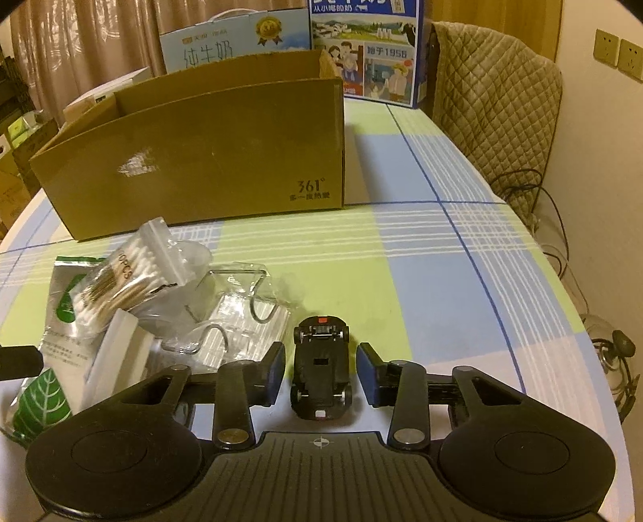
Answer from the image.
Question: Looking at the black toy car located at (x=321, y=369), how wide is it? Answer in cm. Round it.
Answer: 3 cm

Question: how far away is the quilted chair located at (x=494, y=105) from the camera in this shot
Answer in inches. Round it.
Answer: 22 in

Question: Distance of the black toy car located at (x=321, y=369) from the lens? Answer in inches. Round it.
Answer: 6 in

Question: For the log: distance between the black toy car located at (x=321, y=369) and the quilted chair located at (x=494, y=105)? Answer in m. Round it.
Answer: 0.74 m

